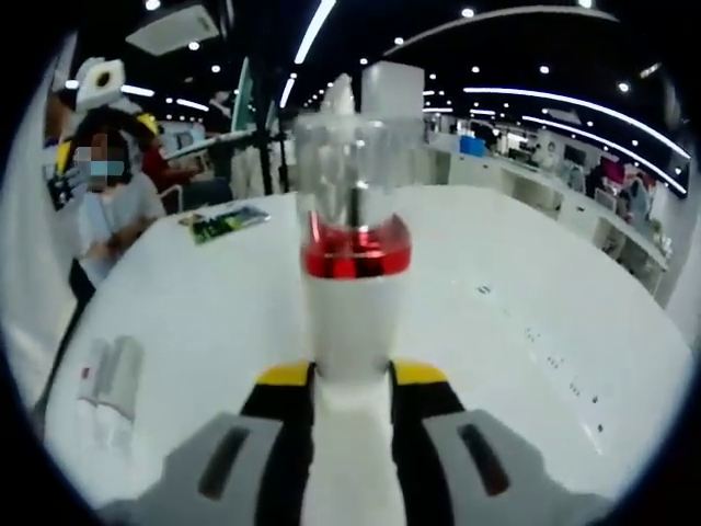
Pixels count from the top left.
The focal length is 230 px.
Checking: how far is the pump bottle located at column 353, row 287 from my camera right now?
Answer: Roughly 2.6 inches
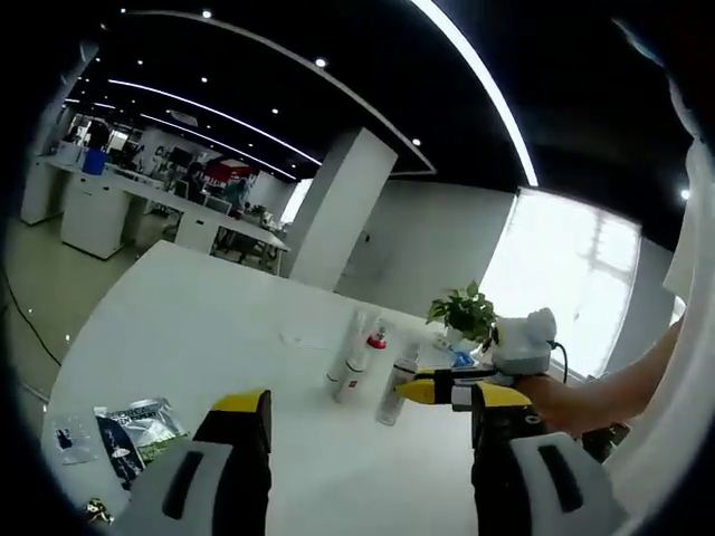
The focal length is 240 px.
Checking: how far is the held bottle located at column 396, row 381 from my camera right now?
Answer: Roughly 10.5 inches
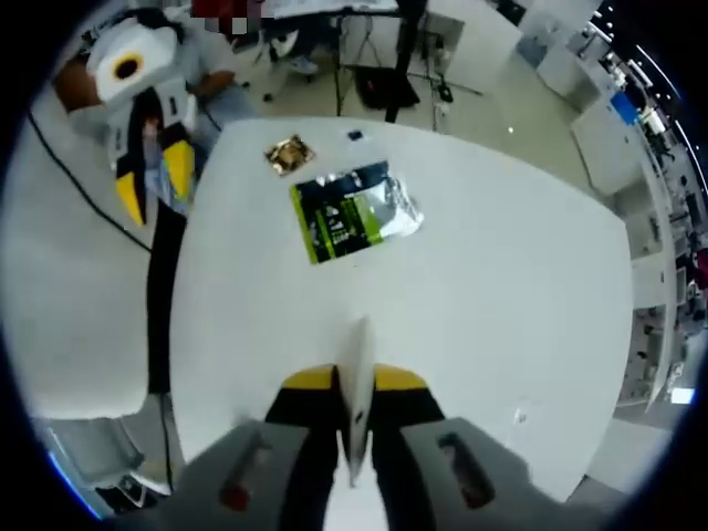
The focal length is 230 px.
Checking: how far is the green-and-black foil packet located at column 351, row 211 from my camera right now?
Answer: Roughly 11.8 inches
